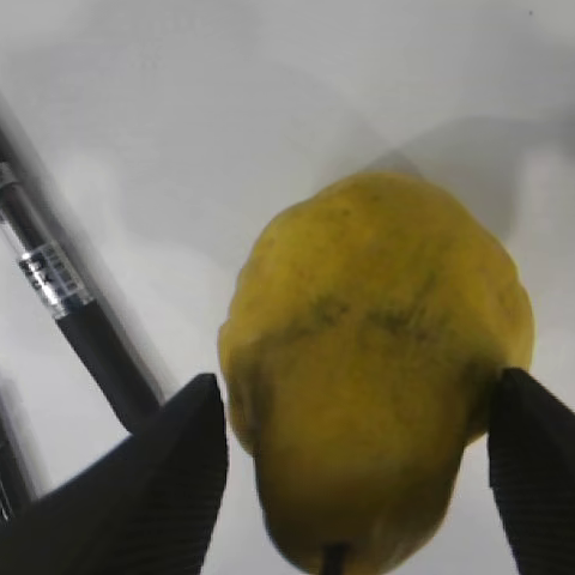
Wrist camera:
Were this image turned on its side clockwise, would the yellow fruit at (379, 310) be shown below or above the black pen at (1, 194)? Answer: below
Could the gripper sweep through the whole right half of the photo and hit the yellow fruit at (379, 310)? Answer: yes
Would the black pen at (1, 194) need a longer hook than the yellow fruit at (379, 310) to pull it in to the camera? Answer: yes
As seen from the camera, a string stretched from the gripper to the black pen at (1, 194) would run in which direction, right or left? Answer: left
